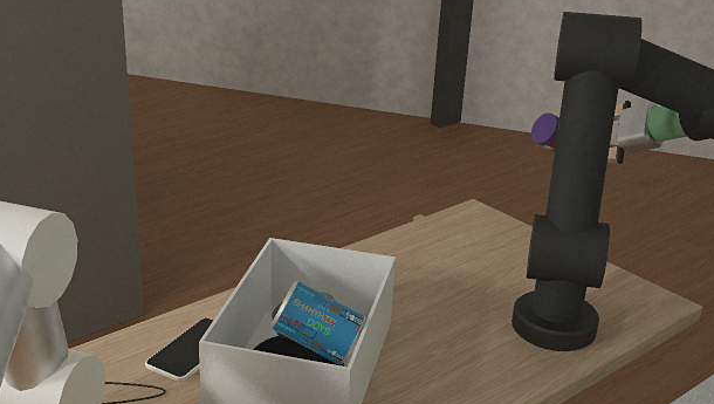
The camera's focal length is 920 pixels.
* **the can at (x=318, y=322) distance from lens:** 1.20 metres
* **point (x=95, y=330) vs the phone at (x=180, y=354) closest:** the phone at (x=180, y=354)
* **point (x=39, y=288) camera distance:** 0.94 metres
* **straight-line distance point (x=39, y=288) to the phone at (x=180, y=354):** 0.41 metres
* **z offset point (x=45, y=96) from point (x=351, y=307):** 1.01 metres
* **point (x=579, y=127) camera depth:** 1.34 metres
